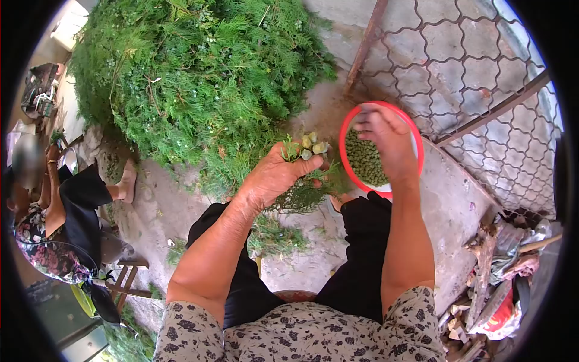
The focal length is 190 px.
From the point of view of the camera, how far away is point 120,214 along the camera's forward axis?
73.9 centimetres

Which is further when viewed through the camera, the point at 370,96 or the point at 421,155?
the point at 370,96

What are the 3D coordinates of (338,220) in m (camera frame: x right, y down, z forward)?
(0.212, 0.163, 0.719)

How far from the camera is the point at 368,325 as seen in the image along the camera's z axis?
223 mm

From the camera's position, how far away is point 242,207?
0.765 feet

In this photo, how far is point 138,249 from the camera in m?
0.723

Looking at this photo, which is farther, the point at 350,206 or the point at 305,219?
the point at 305,219

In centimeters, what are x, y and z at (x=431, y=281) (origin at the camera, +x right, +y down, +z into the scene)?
(24.9, 17.4, 20.6)

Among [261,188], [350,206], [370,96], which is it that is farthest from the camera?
[370,96]

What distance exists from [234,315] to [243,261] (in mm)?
128

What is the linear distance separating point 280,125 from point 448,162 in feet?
2.954

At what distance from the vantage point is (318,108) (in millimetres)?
733

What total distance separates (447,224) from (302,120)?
95.4 centimetres

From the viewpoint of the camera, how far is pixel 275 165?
0.748 feet

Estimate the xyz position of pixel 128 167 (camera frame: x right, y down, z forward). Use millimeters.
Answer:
(-820, -65, 704)

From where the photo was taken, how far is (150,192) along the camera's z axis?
0.741m

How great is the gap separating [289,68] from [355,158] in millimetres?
415

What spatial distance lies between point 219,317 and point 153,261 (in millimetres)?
785

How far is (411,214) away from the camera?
0.228 metres

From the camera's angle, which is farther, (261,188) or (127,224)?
(127,224)

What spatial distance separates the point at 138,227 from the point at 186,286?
0.819 metres

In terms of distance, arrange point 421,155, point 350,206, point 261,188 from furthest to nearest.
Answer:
point 421,155, point 350,206, point 261,188

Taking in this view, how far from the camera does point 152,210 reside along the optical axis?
2.384ft
